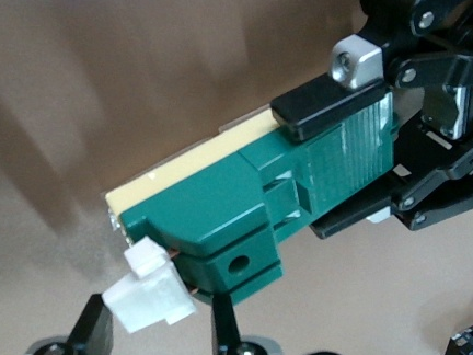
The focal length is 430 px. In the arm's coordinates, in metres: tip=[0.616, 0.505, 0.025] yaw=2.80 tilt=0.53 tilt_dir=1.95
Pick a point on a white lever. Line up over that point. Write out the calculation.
White lever: at (151, 298)
Spot straight below the gripper: (134, 264)
Error right in the image: about -0.004 m
Error up in the image: about 0.022 m (measured parallel to the ground, though from here the point appears below the landing spot)
Image right, in the arm's axes = (cos(yaw), sin(yaw)) = (cos(2.80), sin(2.80)) = (-0.942, 0.335)
Image up, in the arm's axes = (-sin(yaw), cos(yaw)) = (-0.335, -0.942)
Move = error right * image right + error up * image up = -0.004 * (-0.942, 0.335) + 0.022 * (-0.335, -0.942) = (-0.004, -0.022) m
Target = tip + move = (0.616, 0.505) + (-0.004, -0.022) = (0.612, 0.483) m
Distance to move = sqrt((-0.004)^2 + (-0.022)^2) = 0.022 m
Already lined up (within 0.02 m)? 0.022 >= 0.02, so no
